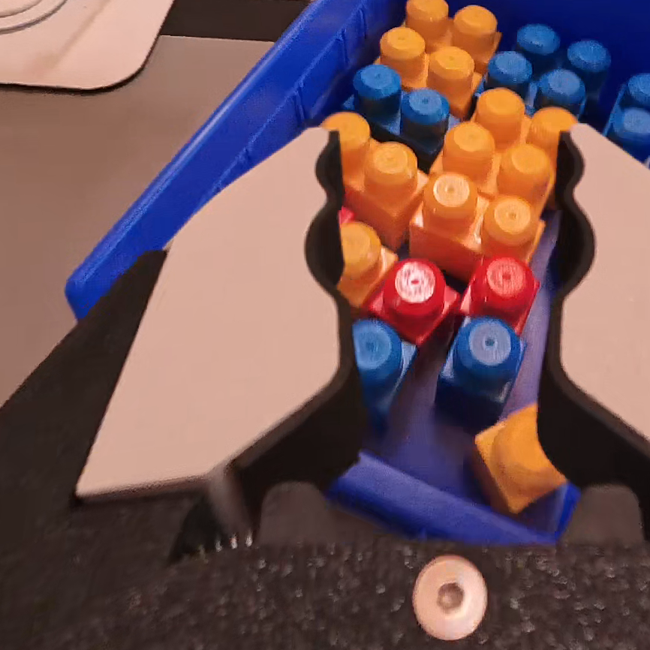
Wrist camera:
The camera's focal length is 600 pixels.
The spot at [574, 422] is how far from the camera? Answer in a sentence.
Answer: From where the picture was taken, the spot at [574, 422] is about 71 millimetres away.
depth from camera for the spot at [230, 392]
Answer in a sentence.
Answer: The scene depth at the spot at [230, 392] is 78 millimetres.
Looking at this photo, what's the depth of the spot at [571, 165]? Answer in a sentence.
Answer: The spot at [571, 165] lies at roughly 104 millimetres from the camera.
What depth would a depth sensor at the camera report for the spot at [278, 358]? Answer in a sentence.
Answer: From where the picture was taken, the spot at [278, 358] is about 81 millimetres away.
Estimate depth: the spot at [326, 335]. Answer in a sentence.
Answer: Along the camera's viewing axis, the spot at [326, 335] is 82 millimetres out.
